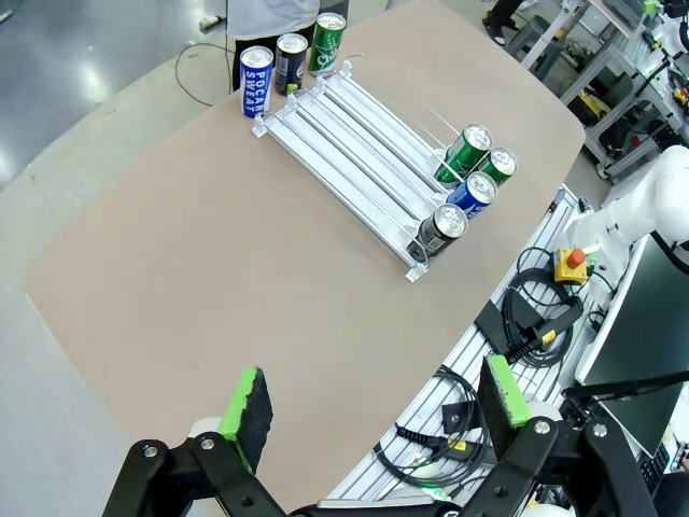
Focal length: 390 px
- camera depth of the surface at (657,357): 0.803 metres
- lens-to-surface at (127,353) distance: 0.503 metres
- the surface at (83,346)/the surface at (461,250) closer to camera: The surface at (83,346)
